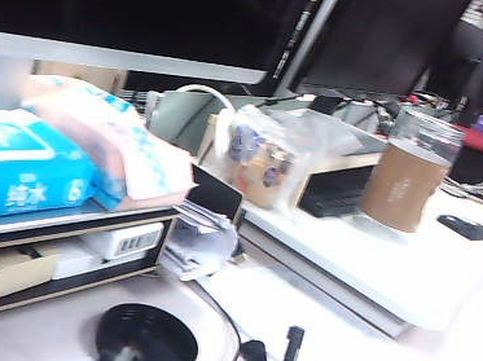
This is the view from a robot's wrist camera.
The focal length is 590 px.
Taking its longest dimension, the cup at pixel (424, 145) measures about 0.183 m.
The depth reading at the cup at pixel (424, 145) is 0.917 m.
